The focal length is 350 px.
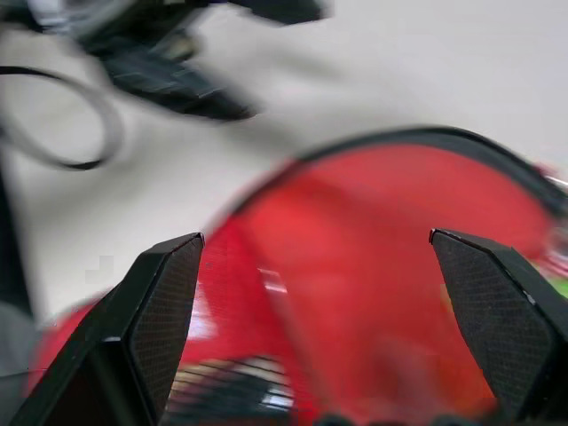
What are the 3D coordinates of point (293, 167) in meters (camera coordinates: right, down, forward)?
(0.008, -0.030, 0.229)

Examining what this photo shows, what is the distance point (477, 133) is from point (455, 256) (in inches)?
6.77

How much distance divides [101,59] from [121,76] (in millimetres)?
15

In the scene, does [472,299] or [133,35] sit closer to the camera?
[472,299]

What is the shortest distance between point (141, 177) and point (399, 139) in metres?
0.188

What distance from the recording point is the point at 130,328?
0.197ft

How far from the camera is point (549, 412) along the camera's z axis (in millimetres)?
60

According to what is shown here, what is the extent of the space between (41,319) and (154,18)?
0.187 meters

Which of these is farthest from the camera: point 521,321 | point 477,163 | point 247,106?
point 477,163

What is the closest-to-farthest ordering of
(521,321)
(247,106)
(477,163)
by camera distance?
(521,321), (247,106), (477,163)

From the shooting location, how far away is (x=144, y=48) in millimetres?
163

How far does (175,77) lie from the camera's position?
151mm

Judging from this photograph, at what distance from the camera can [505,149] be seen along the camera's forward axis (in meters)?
0.209

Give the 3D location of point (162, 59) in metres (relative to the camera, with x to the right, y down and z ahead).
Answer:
(-0.053, -0.069, 0.157)

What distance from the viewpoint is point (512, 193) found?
0.194m

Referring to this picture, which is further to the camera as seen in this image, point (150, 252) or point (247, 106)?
point (247, 106)

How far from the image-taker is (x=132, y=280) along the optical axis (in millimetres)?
71

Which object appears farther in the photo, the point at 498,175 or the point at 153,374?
the point at 498,175

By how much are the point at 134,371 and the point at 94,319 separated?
1.2 cm

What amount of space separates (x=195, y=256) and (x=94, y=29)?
0.429 feet

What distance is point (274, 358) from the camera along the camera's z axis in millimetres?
172

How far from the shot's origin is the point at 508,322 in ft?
0.228

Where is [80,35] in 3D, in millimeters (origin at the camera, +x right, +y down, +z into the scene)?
(-94, -82, 161)
